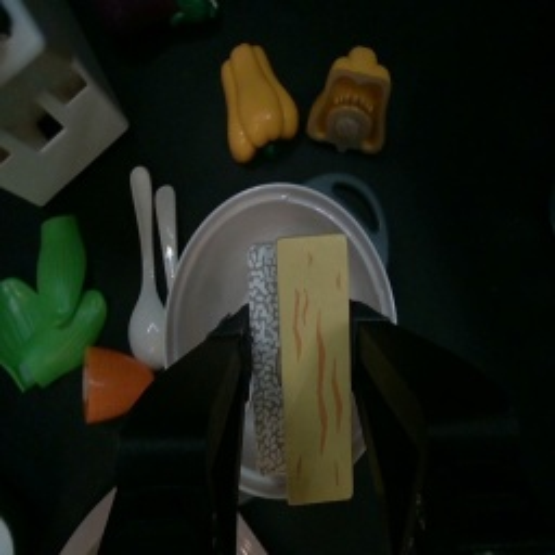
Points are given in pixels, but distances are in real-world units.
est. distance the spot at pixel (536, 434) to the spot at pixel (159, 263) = 10.8in
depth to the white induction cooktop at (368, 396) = not in the image
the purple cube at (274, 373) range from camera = no purple cube in this image
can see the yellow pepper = yes
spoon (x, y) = (148, 261)
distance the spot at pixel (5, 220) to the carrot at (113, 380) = 5.3in
